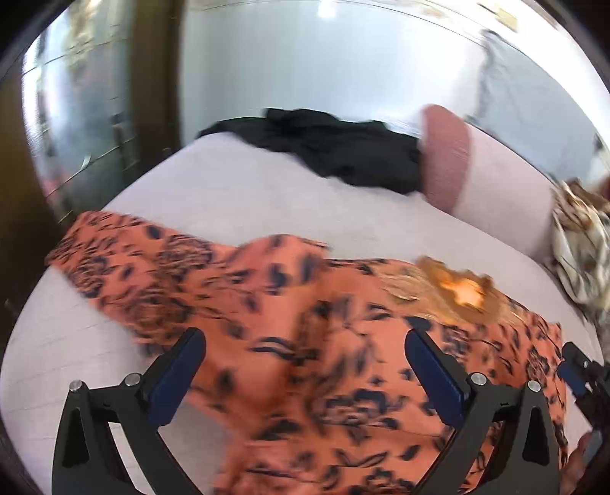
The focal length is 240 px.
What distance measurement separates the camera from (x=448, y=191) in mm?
412

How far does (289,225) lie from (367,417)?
232 millimetres

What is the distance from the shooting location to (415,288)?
0.231 m

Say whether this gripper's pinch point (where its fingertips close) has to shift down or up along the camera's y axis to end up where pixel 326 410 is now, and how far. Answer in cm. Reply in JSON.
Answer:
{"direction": "down", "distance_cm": 7.3}

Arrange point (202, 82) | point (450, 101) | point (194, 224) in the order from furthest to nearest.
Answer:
point (202, 82) > point (450, 101) > point (194, 224)

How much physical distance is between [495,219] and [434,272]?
1.020ft

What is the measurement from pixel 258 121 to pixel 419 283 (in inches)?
19.10

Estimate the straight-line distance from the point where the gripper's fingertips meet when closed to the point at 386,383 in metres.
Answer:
0.093

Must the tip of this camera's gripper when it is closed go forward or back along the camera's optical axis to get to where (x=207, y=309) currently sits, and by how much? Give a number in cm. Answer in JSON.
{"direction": "forward", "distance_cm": 4.7}

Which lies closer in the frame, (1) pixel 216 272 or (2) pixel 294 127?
(1) pixel 216 272

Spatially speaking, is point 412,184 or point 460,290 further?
point 412,184

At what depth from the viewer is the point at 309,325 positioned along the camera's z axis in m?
0.182

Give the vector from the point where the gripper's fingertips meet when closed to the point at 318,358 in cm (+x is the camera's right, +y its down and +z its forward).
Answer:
(1.2, 4.2, 3.9)

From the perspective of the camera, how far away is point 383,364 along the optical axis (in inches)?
6.61

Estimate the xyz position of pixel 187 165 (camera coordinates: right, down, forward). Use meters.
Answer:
(-0.221, -0.179, 0.380)

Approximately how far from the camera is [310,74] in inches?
22.03

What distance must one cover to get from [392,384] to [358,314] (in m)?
0.068

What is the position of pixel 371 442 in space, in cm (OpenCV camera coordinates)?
(4.9, 13.2, 12.6)

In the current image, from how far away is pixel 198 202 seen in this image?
0.309 metres

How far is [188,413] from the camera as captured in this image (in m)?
0.137

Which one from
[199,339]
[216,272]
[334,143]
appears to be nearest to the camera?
[199,339]

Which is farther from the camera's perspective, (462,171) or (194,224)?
(462,171)

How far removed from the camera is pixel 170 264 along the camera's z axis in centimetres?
21.6

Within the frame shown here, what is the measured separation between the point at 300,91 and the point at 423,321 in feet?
2.414

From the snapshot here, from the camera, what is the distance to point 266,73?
587 millimetres

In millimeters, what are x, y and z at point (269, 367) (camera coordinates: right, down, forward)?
(-24, 74, 148)

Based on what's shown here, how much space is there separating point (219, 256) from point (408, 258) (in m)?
0.230
